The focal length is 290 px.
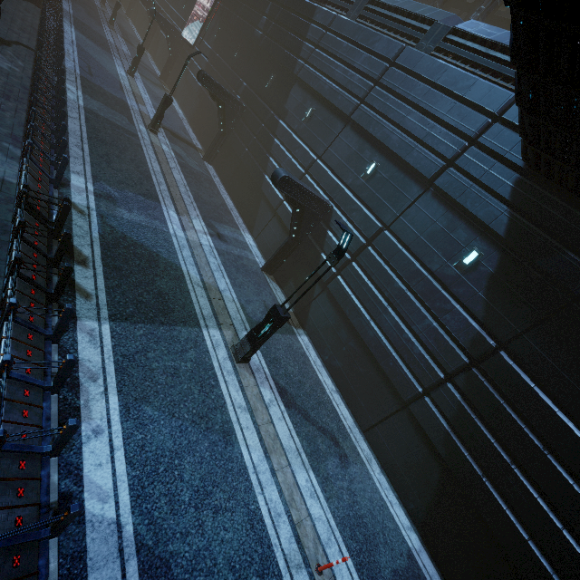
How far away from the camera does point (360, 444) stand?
36.2 ft

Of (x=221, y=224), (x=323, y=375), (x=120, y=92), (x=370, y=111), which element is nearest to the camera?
(x=323, y=375)

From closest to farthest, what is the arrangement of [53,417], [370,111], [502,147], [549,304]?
[53,417] → [549,304] → [502,147] → [370,111]

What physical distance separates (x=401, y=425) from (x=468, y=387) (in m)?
2.85

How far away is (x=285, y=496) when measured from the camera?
753cm

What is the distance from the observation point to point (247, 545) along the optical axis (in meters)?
6.21

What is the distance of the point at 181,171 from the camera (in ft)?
58.6

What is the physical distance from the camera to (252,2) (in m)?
22.5

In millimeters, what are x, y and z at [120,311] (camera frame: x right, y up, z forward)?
(-4756, -596, 8117)

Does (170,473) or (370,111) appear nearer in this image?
(170,473)

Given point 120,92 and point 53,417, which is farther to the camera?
point 120,92

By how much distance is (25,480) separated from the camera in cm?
441

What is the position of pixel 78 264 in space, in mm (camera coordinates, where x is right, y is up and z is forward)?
(-6043, 738, 8281)

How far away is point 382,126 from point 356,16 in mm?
7952

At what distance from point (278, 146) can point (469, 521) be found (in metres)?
19.1

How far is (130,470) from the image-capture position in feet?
18.9

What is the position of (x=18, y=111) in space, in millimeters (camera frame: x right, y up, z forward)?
(-10610, 6996, 11336)

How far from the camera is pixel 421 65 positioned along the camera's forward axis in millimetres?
12273

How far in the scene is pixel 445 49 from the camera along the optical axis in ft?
40.0

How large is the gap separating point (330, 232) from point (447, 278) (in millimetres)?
5700

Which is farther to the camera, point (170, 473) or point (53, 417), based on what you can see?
point (170, 473)

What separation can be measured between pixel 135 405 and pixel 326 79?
1785 centimetres

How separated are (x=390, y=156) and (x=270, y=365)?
10.3 metres
